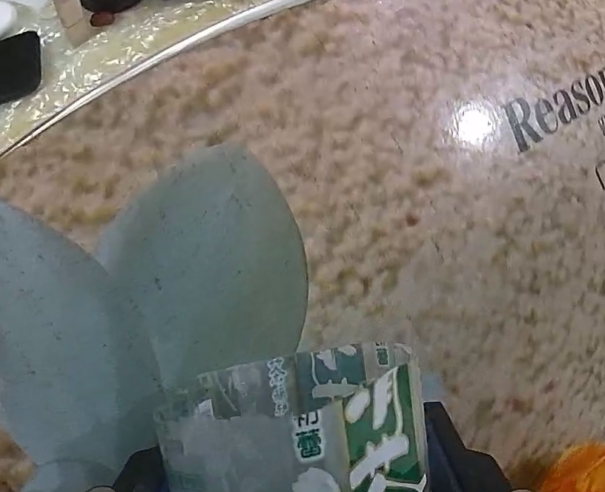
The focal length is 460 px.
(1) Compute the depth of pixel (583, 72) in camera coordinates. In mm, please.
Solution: 169
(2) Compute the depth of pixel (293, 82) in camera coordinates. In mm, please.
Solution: 137
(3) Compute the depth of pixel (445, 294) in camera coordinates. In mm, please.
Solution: 141
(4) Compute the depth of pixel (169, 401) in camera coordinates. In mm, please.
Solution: 120
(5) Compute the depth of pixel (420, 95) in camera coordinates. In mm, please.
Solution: 147
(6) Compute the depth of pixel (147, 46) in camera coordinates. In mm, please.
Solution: 417
